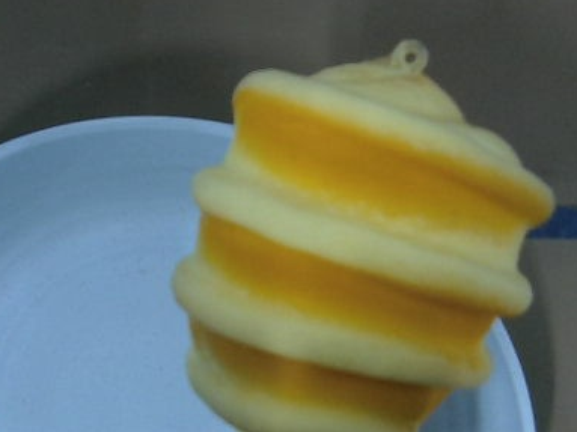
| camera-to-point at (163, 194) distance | 8 inches |
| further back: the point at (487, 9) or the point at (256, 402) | the point at (487, 9) |
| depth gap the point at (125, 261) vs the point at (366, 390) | 3 inches |
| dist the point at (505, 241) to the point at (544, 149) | 3 inches |
